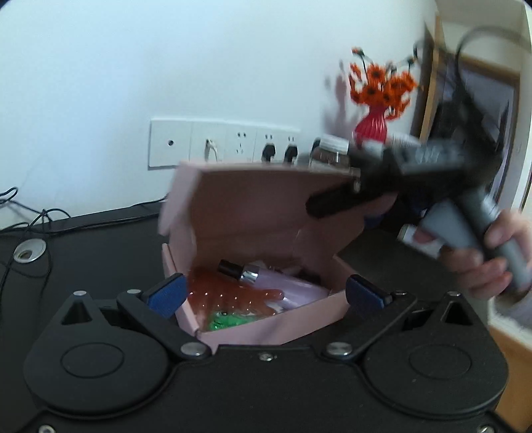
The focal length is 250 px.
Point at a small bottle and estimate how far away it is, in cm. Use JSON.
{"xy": [329, 155], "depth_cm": 52.0}
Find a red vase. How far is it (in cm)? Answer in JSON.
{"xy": [372, 127], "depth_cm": 68.0}
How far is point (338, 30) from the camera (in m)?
0.594
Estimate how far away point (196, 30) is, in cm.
36.2
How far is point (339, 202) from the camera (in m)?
0.155
